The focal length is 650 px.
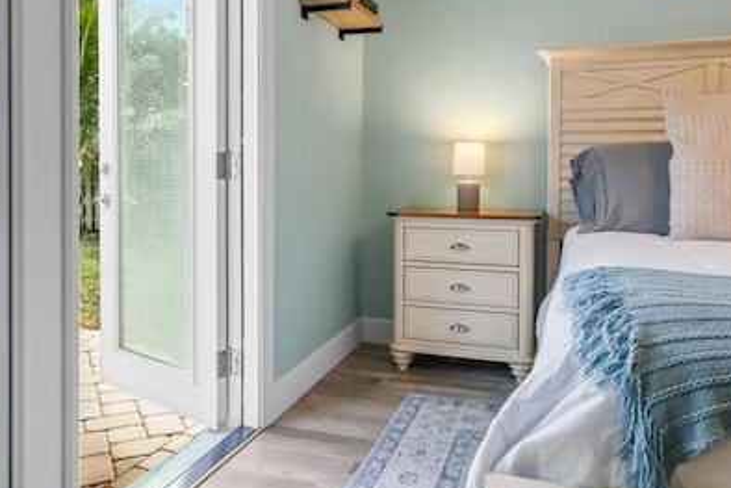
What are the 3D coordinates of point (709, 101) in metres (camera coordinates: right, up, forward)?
(1.24, 0.52, 2.42)

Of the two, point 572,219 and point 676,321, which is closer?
point 676,321

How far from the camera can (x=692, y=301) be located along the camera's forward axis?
1.08m

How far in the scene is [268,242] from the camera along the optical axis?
2.47 m

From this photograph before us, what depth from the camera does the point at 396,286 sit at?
3.17 metres

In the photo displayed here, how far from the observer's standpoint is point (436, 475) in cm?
205

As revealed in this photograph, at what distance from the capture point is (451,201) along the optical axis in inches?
137

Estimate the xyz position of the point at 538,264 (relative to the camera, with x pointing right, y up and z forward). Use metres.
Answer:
(0.87, -0.11, 3.32)

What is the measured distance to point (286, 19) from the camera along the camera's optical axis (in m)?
2.59

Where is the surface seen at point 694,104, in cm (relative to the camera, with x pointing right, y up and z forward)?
(120, 51, 243)

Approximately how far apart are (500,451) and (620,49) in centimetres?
249

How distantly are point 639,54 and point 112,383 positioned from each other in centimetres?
278

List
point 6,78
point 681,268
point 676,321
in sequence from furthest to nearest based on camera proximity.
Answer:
point 681,268
point 6,78
point 676,321

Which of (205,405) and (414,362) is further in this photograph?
(414,362)

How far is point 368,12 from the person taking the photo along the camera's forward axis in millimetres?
2839

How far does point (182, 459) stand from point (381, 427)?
0.73 m

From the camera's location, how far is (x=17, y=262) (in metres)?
1.36

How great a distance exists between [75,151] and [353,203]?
81.1 inches

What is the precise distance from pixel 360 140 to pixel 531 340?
1.40 meters

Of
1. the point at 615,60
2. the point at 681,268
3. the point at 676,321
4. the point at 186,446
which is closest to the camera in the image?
the point at 676,321

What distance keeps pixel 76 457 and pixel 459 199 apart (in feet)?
7.18

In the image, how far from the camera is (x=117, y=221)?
2.71 meters

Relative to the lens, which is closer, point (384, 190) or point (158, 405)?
point (158, 405)
